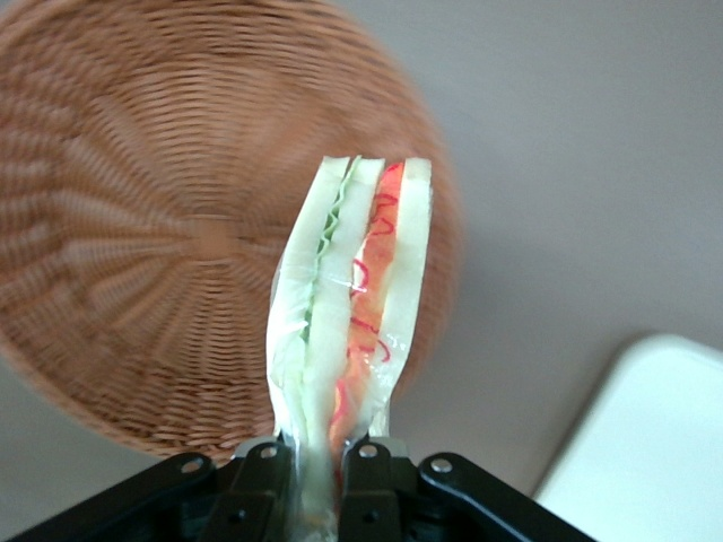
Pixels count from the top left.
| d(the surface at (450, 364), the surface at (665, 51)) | 24.3 centimeters |
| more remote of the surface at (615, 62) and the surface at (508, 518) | The surface at (615, 62) |
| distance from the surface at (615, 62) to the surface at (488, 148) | 9.0 centimeters |
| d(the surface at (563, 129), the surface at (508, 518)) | 25.7 centimeters |
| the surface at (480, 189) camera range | 29.0 centimeters |
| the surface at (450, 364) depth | 32.5 centimeters |
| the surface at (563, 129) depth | 27.9 centimeters |
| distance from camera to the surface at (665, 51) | 26.6 centimeters |
